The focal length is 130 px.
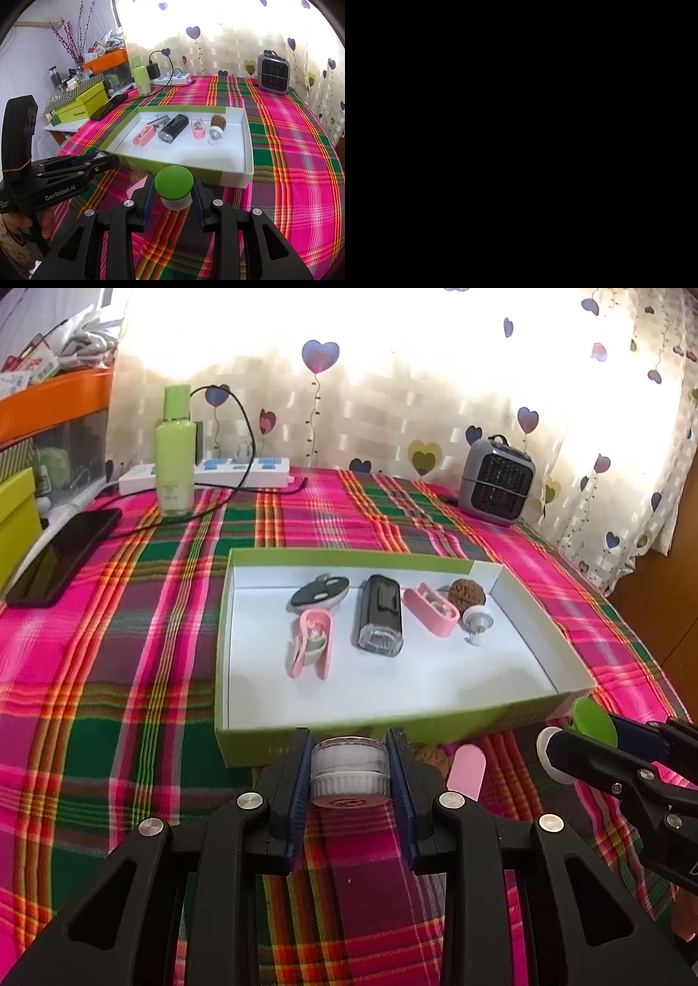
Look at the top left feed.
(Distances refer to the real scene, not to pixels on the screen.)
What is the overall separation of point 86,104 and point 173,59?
1.470 feet

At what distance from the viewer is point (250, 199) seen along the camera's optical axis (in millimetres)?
135

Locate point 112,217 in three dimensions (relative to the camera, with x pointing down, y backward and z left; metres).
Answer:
(0.042, -0.063, 0.034)

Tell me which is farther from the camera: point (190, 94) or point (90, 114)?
point (90, 114)

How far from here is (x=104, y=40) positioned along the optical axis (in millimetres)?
447

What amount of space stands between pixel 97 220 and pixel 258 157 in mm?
216

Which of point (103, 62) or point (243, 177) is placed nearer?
point (243, 177)

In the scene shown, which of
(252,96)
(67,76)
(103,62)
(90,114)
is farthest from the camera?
(67,76)

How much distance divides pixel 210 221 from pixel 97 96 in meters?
0.573

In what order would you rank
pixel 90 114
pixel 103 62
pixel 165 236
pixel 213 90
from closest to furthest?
pixel 165 236
pixel 213 90
pixel 90 114
pixel 103 62

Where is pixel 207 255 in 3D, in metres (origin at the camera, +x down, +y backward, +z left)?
(0.118, -0.100, -0.039)

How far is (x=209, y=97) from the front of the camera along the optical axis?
1.104 feet

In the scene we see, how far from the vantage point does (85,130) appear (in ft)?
1.200

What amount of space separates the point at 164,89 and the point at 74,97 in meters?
0.351

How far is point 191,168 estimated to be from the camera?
0.500 ft

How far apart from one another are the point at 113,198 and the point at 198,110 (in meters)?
0.219

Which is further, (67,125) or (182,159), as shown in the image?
(67,125)

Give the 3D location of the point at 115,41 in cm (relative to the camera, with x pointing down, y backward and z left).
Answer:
(-49.4, -45.0, 26.9)

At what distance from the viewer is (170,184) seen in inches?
4.13

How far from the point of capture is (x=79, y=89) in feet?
1.277

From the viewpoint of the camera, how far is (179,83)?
1.525ft

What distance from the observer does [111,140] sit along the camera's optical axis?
23.8 cm

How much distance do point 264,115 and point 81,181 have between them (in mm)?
344
